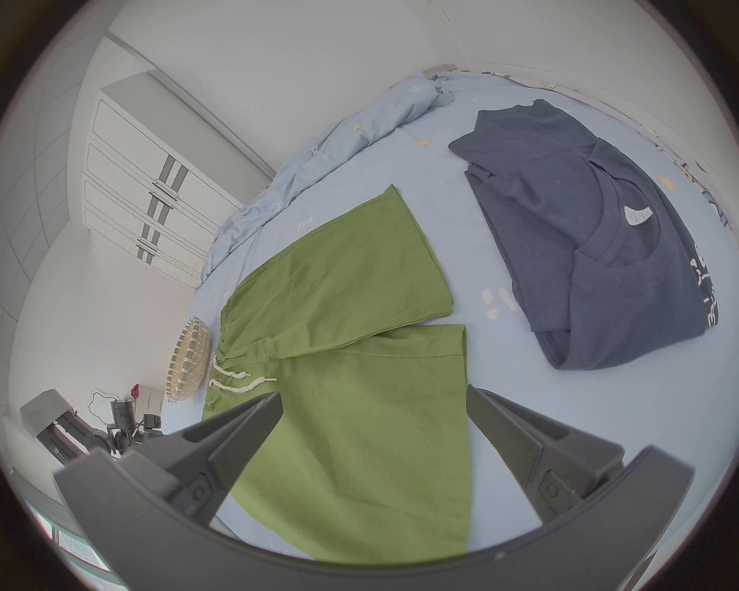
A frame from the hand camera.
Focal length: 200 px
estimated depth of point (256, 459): 20.0 cm
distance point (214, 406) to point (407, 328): 41.6 cm
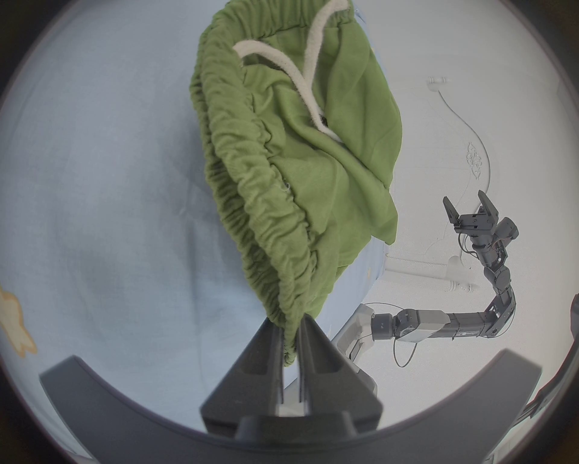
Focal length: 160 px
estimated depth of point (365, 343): 36.7 cm
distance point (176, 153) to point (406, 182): 103.4 cm
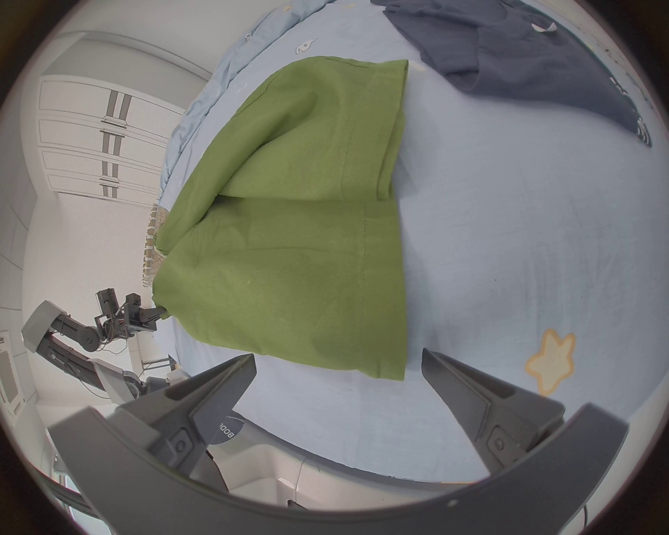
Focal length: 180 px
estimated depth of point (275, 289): 12.0 cm
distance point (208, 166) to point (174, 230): 13.2 cm
